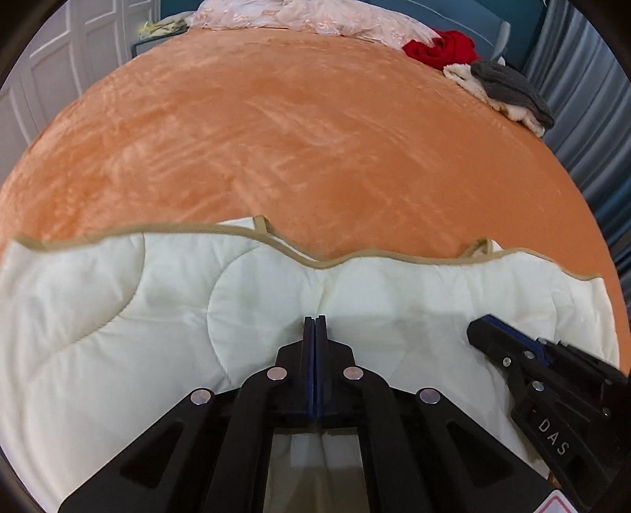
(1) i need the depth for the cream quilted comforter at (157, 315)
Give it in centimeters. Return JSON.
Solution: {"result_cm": 12}
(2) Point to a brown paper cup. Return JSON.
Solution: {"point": null}
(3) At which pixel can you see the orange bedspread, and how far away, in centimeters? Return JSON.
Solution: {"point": [296, 138], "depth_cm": 22}
